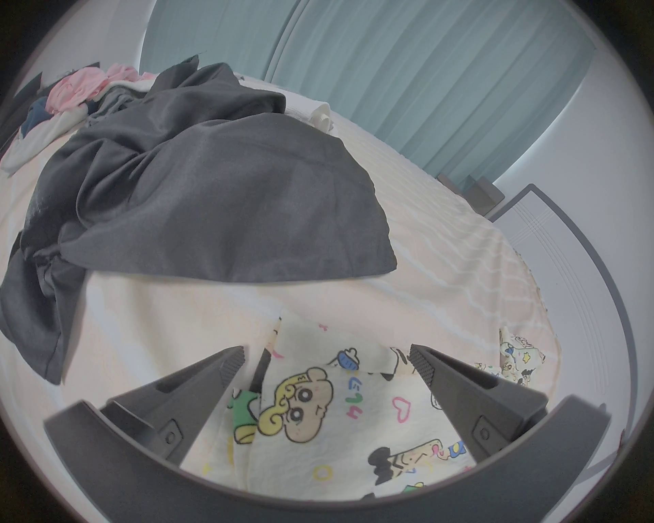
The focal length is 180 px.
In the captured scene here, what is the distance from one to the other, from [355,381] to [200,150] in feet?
0.56

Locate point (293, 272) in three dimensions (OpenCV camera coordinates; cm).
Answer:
(-2.3, 0.7, 12.1)

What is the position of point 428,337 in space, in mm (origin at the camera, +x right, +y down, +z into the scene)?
(103, 77, 155)

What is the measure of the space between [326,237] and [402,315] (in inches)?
3.94

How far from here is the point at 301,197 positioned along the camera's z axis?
129 millimetres

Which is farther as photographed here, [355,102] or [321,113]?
[355,102]

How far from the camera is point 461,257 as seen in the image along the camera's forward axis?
13.35 inches

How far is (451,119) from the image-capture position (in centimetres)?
76.6

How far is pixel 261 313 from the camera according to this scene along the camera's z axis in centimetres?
10.2

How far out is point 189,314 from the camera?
0.283 ft

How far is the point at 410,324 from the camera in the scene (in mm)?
152

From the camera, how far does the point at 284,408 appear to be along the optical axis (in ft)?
0.26

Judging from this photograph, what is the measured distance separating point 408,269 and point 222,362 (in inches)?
8.53

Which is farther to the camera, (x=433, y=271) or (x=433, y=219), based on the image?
(x=433, y=219)

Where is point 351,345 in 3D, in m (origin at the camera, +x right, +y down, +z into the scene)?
(0.017, 0.056, 0.111)

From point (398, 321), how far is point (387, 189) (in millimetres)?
300

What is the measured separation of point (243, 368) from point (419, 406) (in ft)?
0.45

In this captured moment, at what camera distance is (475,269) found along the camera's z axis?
325 mm

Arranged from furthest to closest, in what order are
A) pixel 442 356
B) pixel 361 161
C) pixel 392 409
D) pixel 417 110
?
pixel 417 110 > pixel 361 161 > pixel 392 409 > pixel 442 356

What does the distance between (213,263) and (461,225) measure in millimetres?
662

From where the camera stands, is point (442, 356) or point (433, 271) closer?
point (442, 356)

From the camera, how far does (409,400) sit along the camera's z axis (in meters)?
0.11

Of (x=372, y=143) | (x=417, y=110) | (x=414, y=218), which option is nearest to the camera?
(x=414, y=218)
